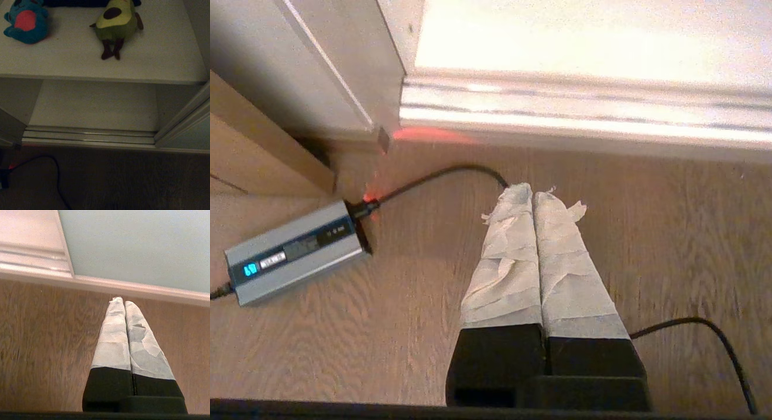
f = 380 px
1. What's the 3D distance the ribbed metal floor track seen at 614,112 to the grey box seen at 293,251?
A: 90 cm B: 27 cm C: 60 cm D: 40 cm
C
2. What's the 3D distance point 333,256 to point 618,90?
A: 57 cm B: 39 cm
A
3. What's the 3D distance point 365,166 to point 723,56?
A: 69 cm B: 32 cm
A
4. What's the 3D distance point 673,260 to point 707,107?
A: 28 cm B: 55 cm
A
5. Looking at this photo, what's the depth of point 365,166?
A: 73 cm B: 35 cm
A
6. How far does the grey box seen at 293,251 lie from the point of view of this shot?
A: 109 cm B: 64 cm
B
